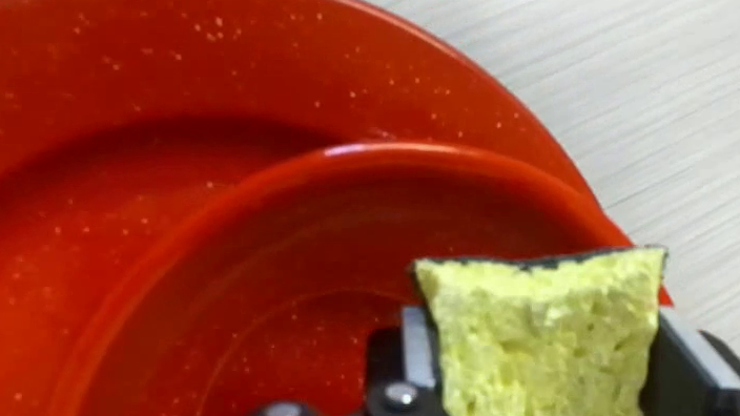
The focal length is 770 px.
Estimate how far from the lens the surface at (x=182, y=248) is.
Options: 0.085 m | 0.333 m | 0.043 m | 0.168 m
0.168 m
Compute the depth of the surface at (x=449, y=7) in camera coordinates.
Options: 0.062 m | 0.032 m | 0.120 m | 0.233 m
0.233 m
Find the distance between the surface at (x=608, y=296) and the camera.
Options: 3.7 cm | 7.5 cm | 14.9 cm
14.9 cm
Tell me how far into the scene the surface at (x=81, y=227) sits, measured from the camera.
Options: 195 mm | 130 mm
195 mm
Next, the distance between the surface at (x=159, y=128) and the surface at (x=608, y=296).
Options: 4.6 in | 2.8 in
4.6 in
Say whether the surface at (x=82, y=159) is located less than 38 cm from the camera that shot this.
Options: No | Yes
Yes
